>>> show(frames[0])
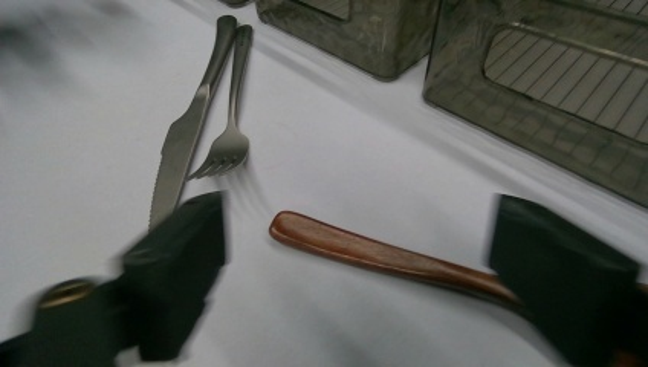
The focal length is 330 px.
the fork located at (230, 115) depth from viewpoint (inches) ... 8.4
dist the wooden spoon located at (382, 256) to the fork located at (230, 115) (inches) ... 5.3
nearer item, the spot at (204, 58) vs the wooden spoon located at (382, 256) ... wooden spoon located at (382, 256)
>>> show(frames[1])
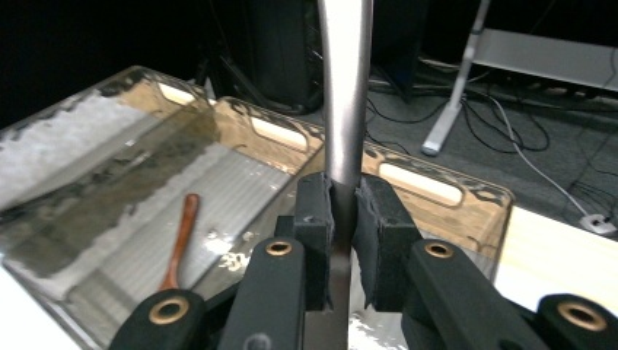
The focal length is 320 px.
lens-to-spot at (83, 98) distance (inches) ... 16.7
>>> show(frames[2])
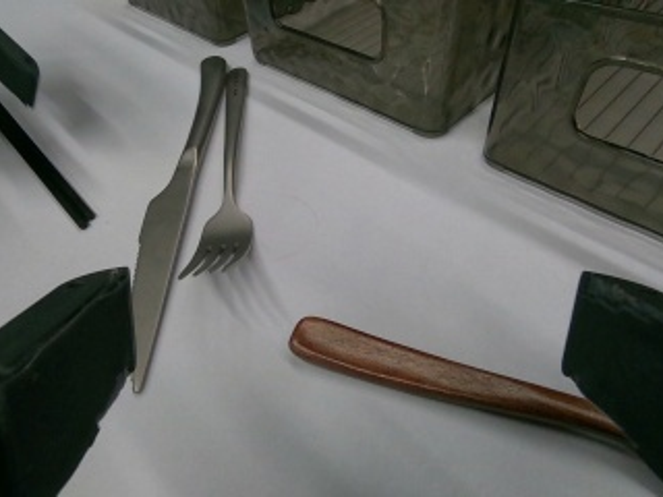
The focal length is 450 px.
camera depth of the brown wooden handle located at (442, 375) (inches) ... 5.7
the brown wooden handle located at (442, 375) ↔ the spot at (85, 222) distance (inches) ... 6.8
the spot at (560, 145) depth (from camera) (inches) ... 7.3
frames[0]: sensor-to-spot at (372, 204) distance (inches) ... 6.6
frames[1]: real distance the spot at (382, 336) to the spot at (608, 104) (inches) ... 77.8
